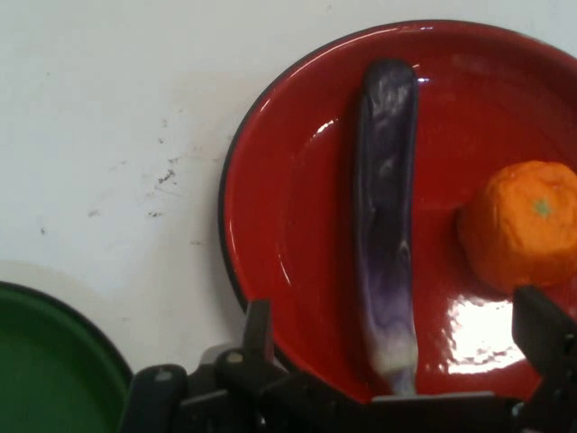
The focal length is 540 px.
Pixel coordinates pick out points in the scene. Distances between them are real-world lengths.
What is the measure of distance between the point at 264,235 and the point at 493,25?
0.643 feet

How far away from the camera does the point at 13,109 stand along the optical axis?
0.36 metres

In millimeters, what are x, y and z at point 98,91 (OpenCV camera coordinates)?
(-127, -83, 368)

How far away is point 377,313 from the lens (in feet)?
0.85

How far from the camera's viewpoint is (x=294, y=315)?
0.28 meters

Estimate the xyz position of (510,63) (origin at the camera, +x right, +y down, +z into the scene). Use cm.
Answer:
(13.7, -9.4, 34.0)

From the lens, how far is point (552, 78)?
33.2cm

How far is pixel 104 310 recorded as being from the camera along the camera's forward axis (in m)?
0.30

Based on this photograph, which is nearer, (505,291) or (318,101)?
(505,291)

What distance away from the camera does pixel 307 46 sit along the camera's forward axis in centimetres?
37.8

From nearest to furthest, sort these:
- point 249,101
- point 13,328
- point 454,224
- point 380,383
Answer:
point 380,383
point 13,328
point 454,224
point 249,101

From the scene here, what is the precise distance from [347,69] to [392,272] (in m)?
0.14

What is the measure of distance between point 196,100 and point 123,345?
0.16m

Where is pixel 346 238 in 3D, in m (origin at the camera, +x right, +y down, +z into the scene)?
(0.033, 0.013, 0.309)

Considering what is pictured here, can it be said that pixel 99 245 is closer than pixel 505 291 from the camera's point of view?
No

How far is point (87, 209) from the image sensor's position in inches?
12.91

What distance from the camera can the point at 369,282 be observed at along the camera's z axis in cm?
26.7

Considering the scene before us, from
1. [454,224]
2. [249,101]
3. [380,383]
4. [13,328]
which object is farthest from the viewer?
[249,101]

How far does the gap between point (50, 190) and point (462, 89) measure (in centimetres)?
26.5

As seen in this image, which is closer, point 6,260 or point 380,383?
point 380,383

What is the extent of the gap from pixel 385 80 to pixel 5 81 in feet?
0.84

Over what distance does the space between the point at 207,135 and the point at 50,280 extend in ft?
0.41

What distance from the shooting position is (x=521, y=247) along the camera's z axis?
0.841 ft
